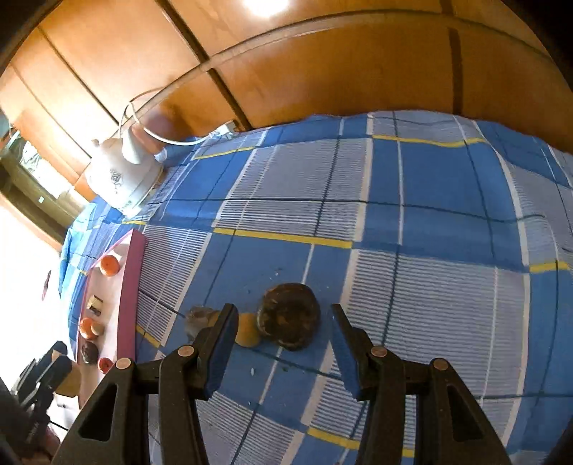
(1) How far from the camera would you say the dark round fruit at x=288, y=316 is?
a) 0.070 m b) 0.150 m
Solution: b
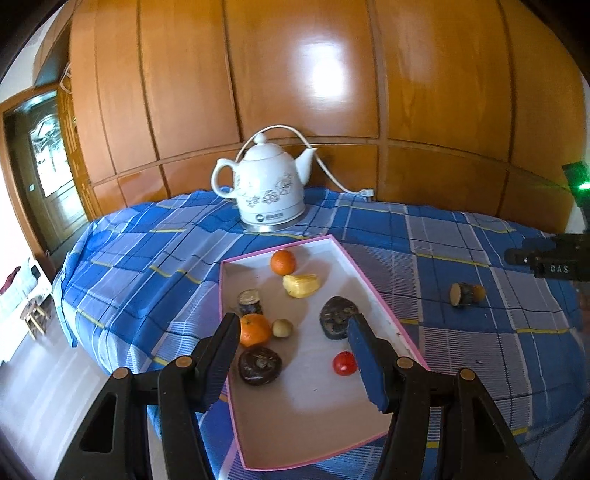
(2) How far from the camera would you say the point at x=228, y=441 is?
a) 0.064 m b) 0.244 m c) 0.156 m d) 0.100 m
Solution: c
